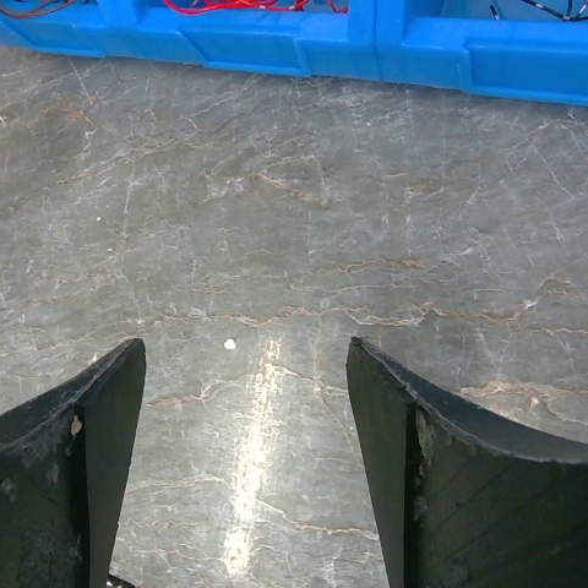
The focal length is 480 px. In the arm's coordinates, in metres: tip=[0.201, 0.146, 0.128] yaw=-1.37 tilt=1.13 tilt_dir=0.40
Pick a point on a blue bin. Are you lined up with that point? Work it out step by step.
Blue bin: pixel (442, 43)
Where the gripper would land if it went straight down: (331, 369)
Gap right in the image ≈ 0.068 m
Gap up in the image ≈ 0.135 m
Image right, in the arm's axes = (cos(yaw), sin(yaw)) = (cos(-1.37), sin(-1.37)) = (0.199, -0.980)
Image up, in the arm's axes = (-sin(yaw), cos(yaw)) = (0.980, 0.199)
Move = gap right * image right + gap up * image up = 0.068 * (0.199, -0.980) + 0.135 * (0.980, 0.199) = (0.146, -0.040) m
Goal = tip + move = (0.201, 0.146) + (0.146, -0.040) = (0.347, 0.106) m
Length of the move = sqrt(0.146^2 + (-0.040)^2) = 0.151 m
Lined up (within 0.02 m)? 0.151 >= 0.02, so no
